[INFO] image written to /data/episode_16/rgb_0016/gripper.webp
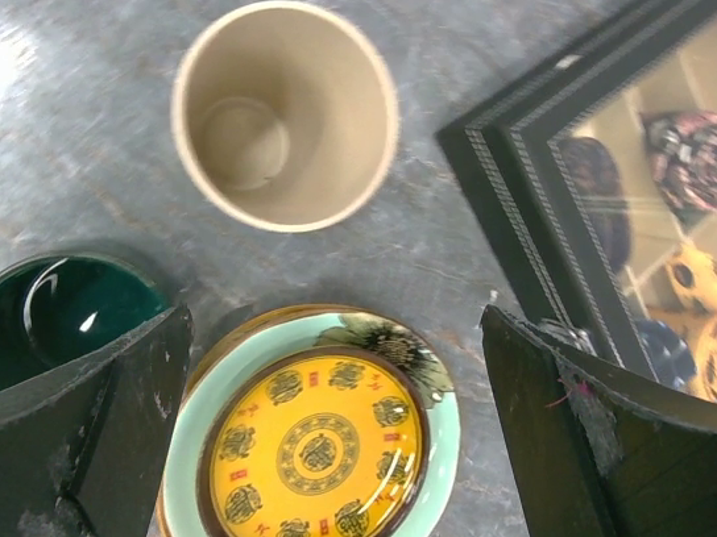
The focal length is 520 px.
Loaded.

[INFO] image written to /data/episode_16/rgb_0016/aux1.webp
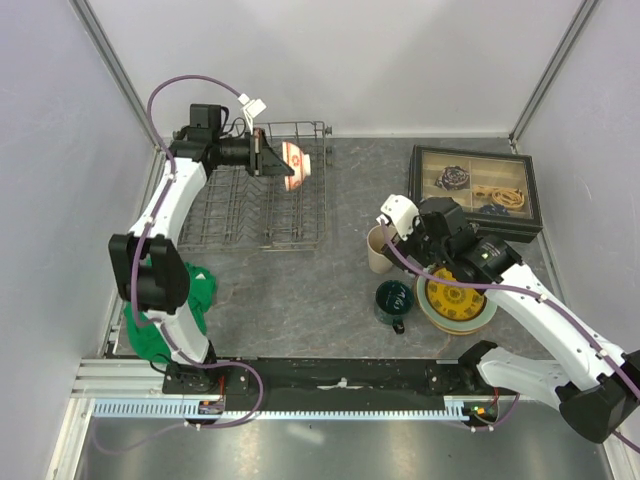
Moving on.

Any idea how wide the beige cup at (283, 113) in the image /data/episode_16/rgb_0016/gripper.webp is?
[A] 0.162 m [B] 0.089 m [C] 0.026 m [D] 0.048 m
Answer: B
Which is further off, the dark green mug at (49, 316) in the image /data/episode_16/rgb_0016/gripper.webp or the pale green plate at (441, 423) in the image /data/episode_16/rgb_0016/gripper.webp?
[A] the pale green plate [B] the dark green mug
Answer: A
